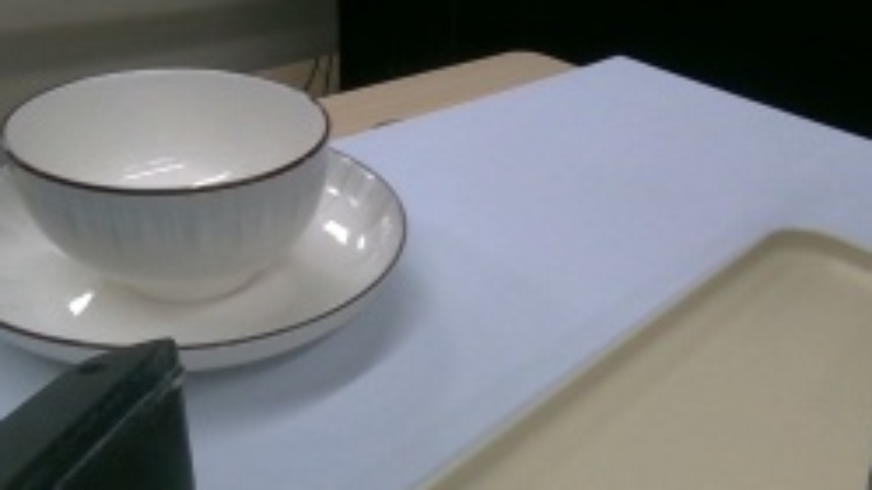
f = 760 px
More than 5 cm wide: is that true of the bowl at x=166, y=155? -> yes
